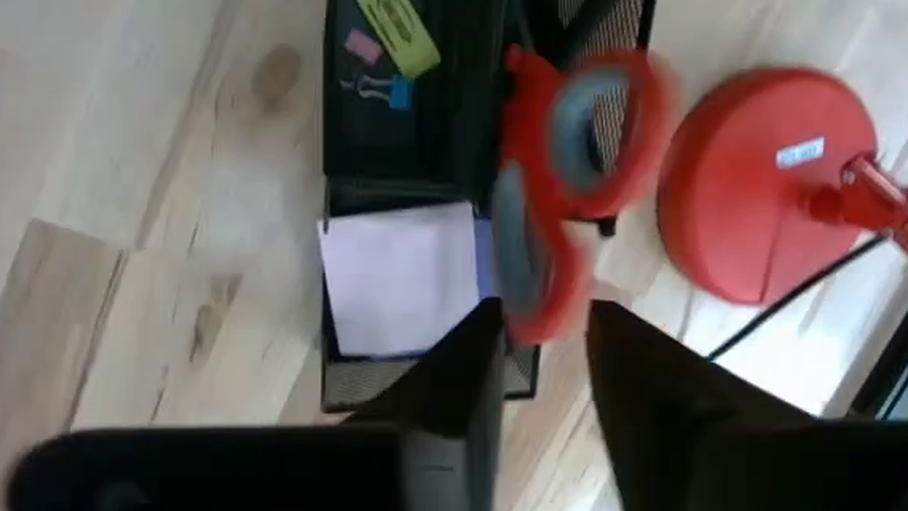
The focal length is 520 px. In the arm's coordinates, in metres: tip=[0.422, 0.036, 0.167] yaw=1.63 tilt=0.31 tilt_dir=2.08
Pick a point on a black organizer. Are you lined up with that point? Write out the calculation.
Black organizer: at (407, 158)
Spot straight below the gripper: (433, 195)
Gap right in the picture ≈ -0.012 m
Gap up in the picture ≈ 0.019 m
Picture right, in the arm's axes = (cos(yaw), sin(yaw)) = (cos(1.63), sin(1.63)) = (-0.059, 0.998)
Picture up, in the arm's axes = (-sin(yaw), cos(yaw)) = (-0.998, -0.059)
Move = gap right × picture right + gap up × picture up = -0.012 × (-0.059, 0.998) + 0.019 × (-0.998, -0.059) = (-0.018, -0.013) m
New position = tip + move = (0.422, 0.036) + (-0.018, -0.013) = (0.404, 0.023) m
Distance to move = √((-0.018)² + (-0.013)²) = 0.022 m
Lined up (within 0.02 m)? 0.022 ≥ 0.02, so no
